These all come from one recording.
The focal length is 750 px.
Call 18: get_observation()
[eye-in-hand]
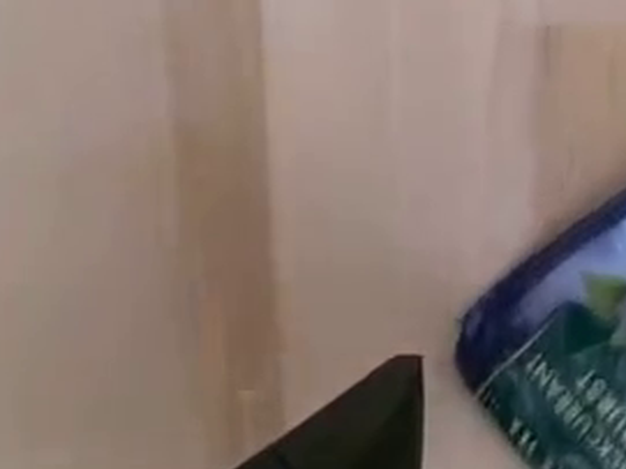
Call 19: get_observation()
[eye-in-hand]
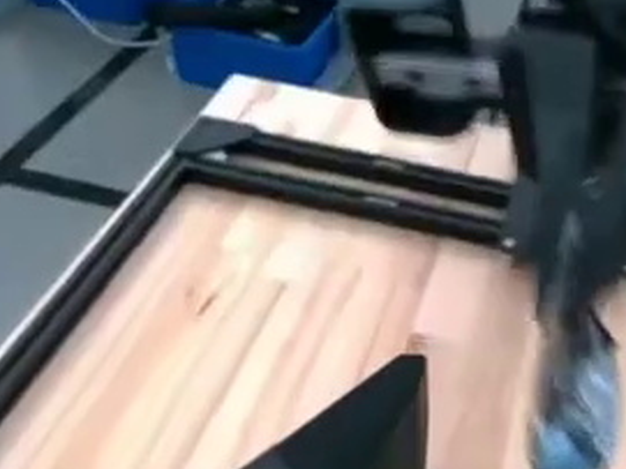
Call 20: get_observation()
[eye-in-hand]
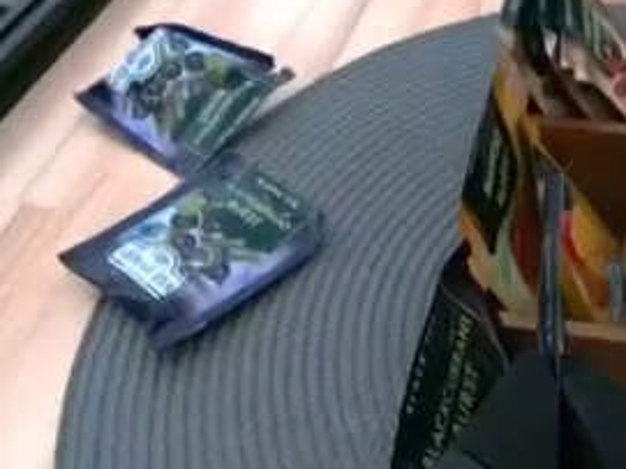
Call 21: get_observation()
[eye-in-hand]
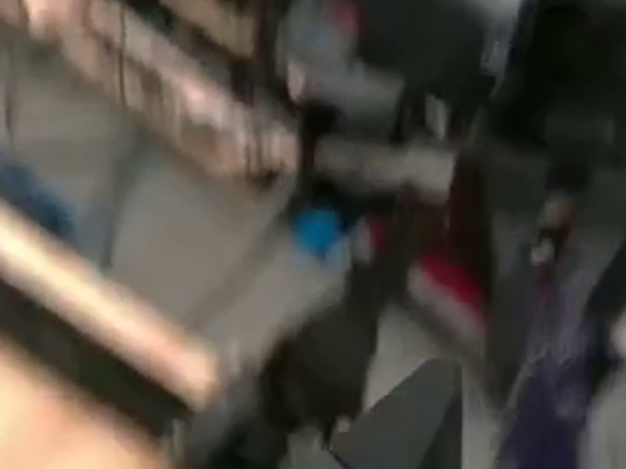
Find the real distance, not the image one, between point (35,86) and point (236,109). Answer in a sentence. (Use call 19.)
My estimate is 180 centimeters.
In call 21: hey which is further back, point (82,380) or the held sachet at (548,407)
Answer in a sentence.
The more distant is point (82,380).
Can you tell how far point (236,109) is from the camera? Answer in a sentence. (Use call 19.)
The depth is 82 centimeters.
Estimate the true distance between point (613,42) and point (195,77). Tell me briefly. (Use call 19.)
~228 centimeters
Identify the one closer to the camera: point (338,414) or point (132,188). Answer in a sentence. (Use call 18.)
Pretty sure it's point (338,414).
